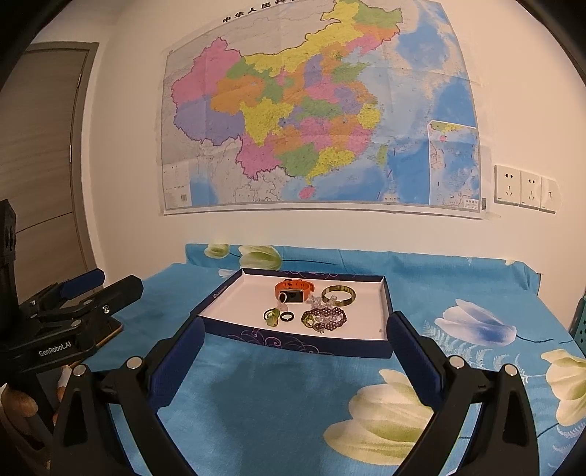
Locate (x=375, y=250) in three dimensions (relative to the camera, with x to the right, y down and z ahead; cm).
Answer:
(18.7, -0.6, 49.2)

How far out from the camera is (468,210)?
387 millimetres

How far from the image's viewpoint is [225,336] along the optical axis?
1.010ft

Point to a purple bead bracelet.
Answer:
(326,318)

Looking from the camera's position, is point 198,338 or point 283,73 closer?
point 198,338

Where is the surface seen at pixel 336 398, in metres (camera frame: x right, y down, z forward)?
(0.046, 0.156, 0.202)

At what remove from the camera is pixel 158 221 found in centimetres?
70.0

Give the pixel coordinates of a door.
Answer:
(40,165)

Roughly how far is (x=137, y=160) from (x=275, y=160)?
23.57 inches

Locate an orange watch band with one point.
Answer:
(295, 285)

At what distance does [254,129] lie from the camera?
488mm

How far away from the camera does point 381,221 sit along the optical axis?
467 mm

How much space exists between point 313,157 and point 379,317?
0.358 metres

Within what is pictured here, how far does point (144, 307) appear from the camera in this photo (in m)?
0.380

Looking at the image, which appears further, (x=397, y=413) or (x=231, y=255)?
(x=231, y=255)

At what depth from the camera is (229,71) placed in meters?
0.447

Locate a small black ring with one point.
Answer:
(288, 318)

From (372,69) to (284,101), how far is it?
0.223 meters

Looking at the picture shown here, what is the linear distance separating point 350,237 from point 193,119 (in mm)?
557

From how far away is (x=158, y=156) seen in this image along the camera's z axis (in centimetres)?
61.3

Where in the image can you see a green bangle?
(339, 295)

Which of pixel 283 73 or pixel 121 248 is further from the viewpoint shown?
pixel 121 248
